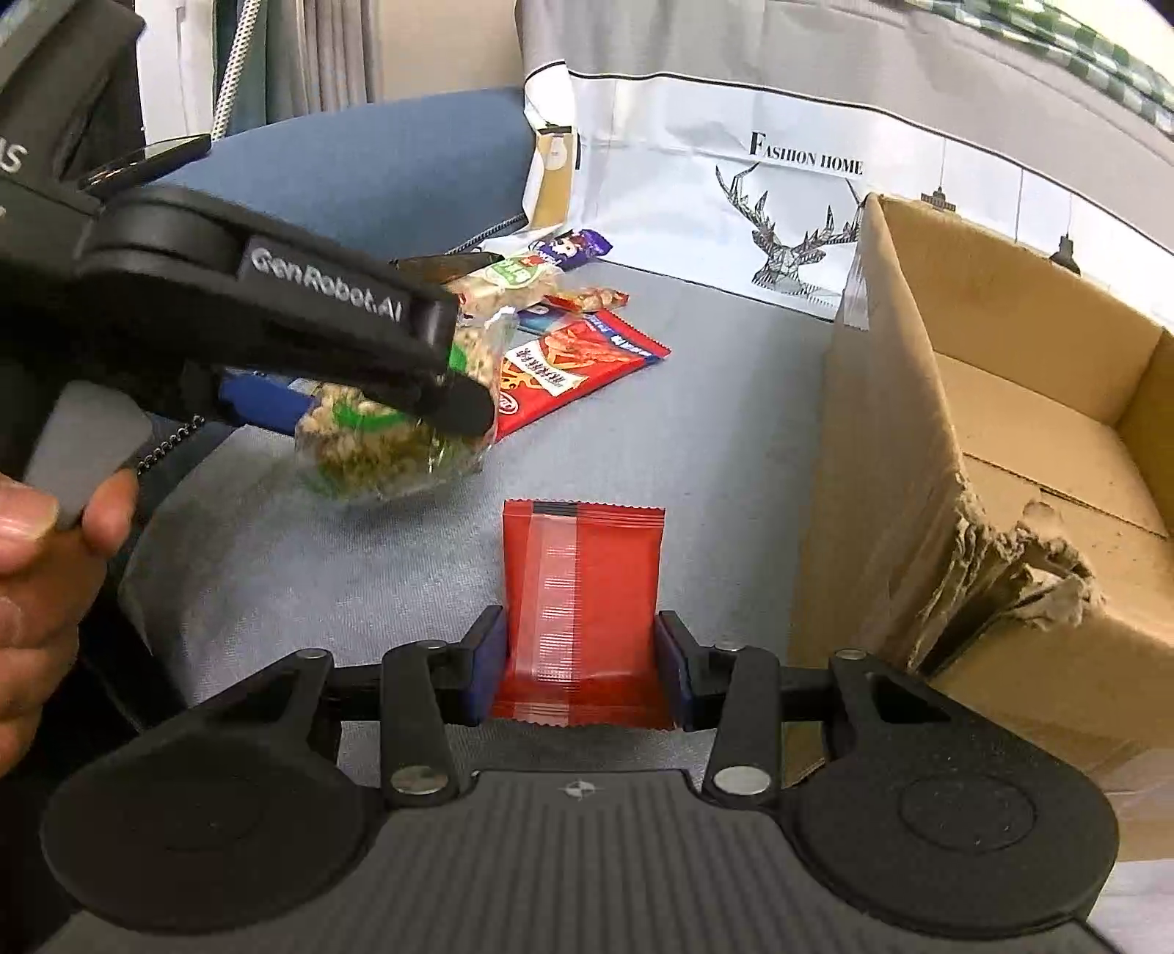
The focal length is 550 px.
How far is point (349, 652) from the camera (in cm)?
19.2
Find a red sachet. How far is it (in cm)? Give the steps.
Position in the image: (580, 564)
Endpoints: (582, 724), (593, 504)
Span in the image = √((593 - 582)² + (724 - 504)²) = 220 px
Physical span ≈ 5.7 cm
Depth = focal length · physical span / span in the image = 550 · 5.7 / 220 = 14.2 cm
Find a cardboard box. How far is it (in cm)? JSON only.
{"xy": [992, 501], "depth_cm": 23.4}
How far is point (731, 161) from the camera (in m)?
0.506
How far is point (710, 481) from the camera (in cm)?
27.4
